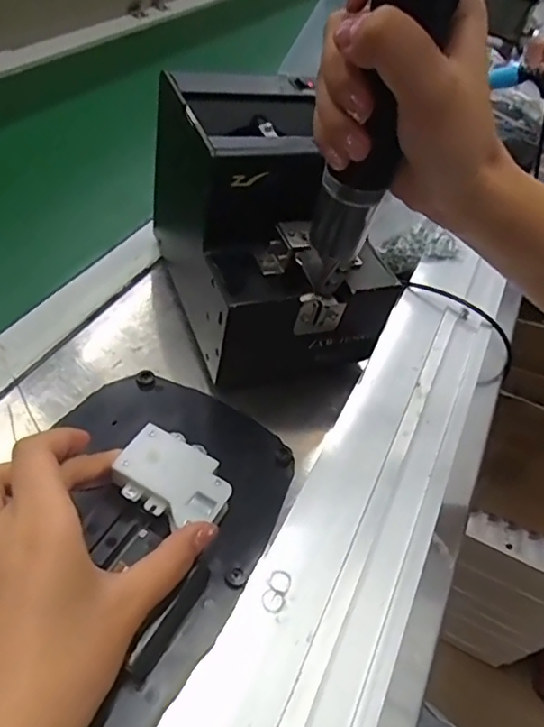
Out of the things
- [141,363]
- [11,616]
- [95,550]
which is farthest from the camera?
[141,363]

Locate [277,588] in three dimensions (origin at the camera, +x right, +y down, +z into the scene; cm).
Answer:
(0.3, 11.2, 27.8)

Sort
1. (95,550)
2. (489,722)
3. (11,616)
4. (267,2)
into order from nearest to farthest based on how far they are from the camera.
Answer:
1. (11,616)
2. (95,550)
3. (267,2)
4. (489,722)

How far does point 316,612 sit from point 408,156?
22.2 cm

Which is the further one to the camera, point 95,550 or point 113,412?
point 113,412

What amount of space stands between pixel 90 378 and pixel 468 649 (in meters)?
0.961

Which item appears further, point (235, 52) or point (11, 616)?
point (235, 52)

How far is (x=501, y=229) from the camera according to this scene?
0.278m

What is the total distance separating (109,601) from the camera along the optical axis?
0.743 ft

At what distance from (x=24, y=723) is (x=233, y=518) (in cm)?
14.8

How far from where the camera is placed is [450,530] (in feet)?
1.153

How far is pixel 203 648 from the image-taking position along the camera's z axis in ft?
0.894

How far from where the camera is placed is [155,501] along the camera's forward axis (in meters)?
0.298

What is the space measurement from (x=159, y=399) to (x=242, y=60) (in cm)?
81.0

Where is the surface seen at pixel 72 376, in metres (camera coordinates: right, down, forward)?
(-0.135, 0.009, 0.378)

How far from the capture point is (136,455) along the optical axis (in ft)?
1.009

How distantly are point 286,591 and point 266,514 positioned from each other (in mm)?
53

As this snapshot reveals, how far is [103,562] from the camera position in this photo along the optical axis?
28.9 centimetres

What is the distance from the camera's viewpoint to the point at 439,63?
0.748ft

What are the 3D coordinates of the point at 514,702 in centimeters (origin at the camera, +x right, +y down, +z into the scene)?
(44.1, 61.5, 101.5)

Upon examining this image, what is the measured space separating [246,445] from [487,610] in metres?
0.783

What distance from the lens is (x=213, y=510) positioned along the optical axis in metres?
0.294
